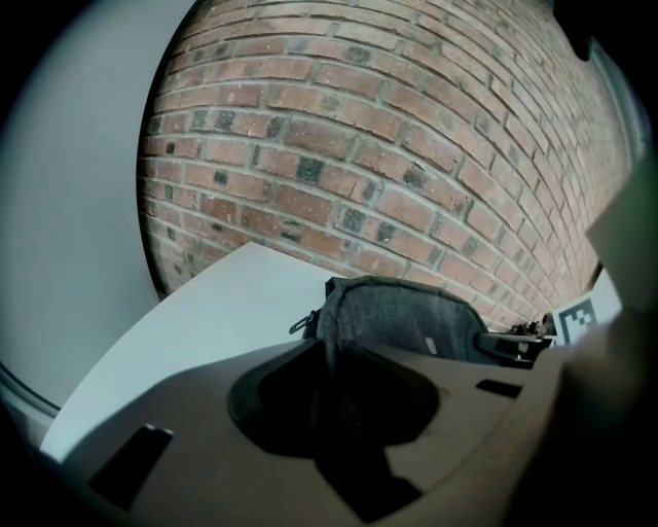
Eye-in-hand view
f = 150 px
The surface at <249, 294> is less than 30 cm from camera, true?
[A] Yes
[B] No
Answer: A
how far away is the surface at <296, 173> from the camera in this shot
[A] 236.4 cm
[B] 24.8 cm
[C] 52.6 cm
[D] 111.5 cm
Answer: B
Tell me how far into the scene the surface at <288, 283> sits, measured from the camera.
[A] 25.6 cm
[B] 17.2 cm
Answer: A
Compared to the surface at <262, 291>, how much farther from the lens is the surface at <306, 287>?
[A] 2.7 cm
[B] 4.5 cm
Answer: B
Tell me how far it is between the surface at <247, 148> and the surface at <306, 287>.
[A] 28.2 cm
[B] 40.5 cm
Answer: A
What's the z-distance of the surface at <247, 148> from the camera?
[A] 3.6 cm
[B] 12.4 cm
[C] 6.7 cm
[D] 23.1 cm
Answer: D
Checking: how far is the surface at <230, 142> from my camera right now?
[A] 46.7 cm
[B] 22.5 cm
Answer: B
